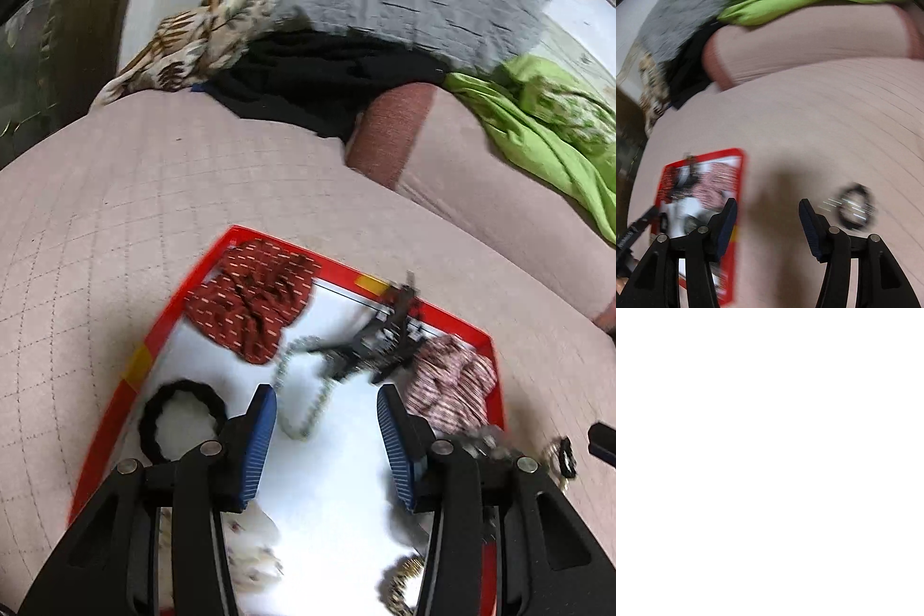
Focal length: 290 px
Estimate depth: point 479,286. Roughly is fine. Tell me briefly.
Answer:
Maybe 34 centimeters.
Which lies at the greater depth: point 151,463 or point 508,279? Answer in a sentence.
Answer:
My answer is point 508,279.
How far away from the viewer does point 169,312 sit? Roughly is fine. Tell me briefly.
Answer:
17 centimeters.
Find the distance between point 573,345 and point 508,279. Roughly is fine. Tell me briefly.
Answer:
About 19 centimeters.
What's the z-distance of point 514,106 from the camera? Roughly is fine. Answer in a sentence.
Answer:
The depth is 32 centimeters.
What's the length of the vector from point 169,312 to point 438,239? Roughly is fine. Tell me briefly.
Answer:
Roughly 36 centimeters in a straight line.
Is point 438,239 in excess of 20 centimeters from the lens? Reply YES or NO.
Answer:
YES.
